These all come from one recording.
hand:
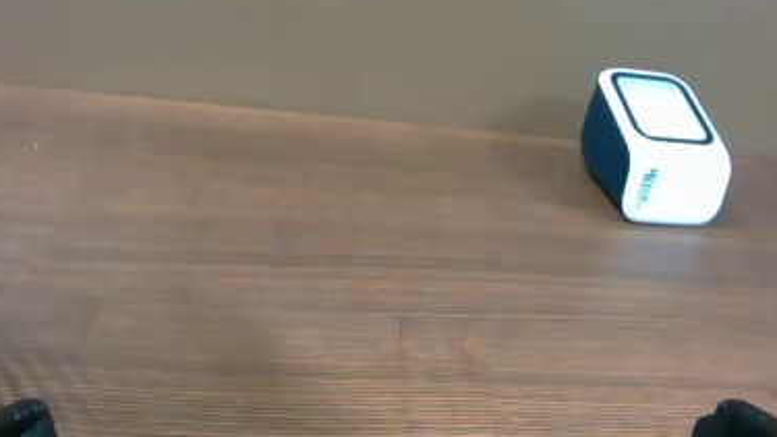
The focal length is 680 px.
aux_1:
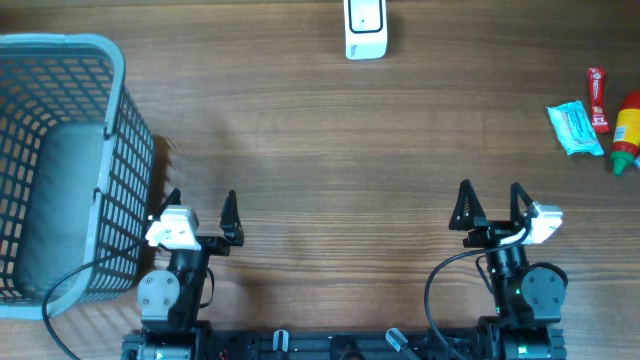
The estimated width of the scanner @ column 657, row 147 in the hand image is 11.8 cm.
